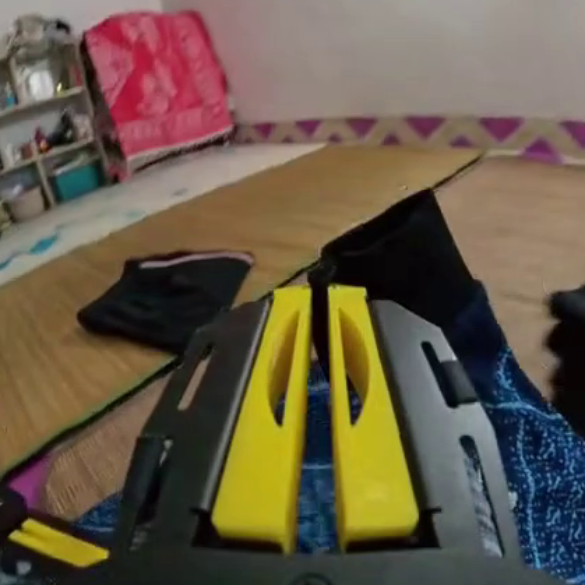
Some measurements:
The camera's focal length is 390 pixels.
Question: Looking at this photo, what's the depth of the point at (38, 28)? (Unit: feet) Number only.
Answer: 6.5

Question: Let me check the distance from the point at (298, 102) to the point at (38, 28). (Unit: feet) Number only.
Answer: 6.2

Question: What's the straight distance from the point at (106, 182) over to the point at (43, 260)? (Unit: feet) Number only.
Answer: 5.0

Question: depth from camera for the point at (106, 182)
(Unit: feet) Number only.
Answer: 8.7

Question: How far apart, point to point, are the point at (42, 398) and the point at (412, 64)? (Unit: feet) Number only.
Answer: 6.9

